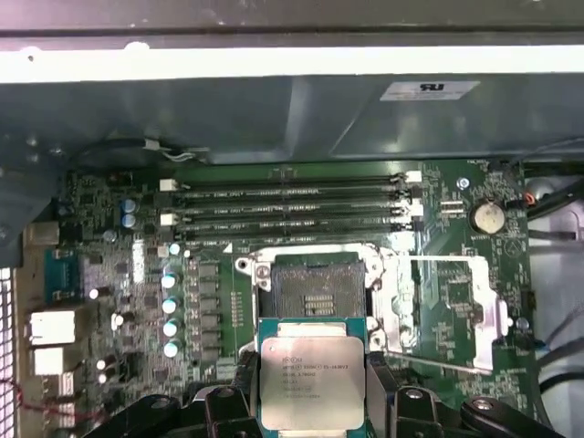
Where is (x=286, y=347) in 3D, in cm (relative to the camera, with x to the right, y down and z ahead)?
(-0.1, 5.1, 14.9)

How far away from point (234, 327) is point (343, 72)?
7.13 inches

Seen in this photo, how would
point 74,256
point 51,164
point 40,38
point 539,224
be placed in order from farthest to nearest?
1. point 539,224
2. point 74,256
3. point 51,164
4. point 40,38

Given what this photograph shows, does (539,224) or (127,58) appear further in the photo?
(539,224)

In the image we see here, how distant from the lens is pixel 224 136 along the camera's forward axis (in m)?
0.173

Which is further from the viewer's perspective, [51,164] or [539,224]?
[539,224]

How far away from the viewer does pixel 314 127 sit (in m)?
0.163

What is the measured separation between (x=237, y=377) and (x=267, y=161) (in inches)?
5.47

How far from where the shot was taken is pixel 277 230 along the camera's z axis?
0.750ft

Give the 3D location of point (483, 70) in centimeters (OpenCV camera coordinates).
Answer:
(4.6, -3.6, 8.5)

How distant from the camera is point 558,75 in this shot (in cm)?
8.9

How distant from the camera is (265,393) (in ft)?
0.488

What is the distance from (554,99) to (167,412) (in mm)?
169

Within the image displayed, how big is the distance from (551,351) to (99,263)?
0.278 m

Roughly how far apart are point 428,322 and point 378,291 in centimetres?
4.2

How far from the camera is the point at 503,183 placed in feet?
0.789

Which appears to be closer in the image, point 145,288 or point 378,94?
point 378,94

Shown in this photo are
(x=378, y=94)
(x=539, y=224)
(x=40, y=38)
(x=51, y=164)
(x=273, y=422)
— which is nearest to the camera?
(x=40, y=38)

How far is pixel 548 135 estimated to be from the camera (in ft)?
0.627

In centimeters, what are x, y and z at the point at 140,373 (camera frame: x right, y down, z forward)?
(-9.3, 9.4, 22.3)

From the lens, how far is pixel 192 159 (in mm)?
220

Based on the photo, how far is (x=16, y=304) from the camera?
0.613 feet

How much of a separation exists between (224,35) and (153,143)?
117 millimetres
